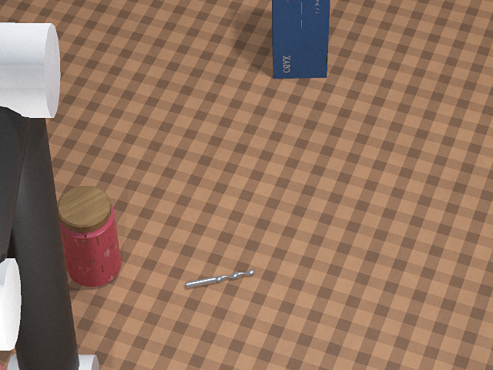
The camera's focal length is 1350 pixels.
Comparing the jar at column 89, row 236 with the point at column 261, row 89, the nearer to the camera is the jar at column 89, row 236.
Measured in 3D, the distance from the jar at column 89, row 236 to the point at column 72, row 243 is 0.03 m.
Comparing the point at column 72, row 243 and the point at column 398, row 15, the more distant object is the point at column 398, row 15.
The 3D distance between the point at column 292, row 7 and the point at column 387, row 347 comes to 0.48 m.
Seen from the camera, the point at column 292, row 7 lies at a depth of 1.80 m.
